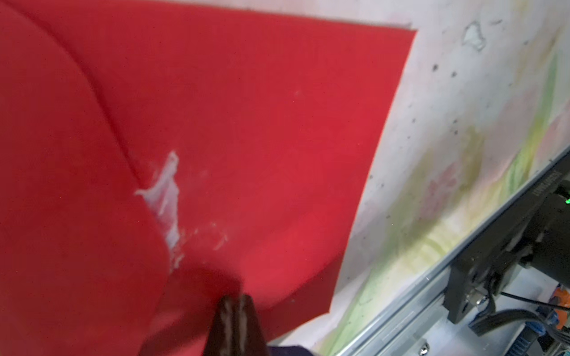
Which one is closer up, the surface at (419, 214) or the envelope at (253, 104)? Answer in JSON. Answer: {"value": "envelope at (253, 104)"}
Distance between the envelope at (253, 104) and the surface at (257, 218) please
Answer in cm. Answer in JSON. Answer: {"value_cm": 3.3}
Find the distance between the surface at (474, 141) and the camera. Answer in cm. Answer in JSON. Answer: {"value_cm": 16.1}
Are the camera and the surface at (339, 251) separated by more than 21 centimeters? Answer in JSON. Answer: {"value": false}
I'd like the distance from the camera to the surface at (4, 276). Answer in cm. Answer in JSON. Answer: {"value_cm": 5.2}
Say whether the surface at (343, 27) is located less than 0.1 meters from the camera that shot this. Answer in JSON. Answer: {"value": true}
